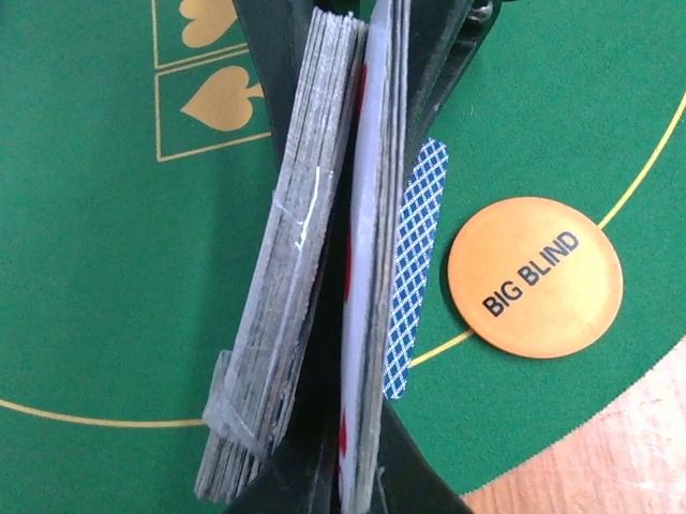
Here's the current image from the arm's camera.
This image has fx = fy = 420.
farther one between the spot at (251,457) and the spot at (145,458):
The spot at (145,458).
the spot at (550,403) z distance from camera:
11.4 centimeters.
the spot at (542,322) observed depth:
11.8 centimeters.
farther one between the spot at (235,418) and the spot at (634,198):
The spot at (634,198).
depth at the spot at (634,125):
13.6 centimeters.
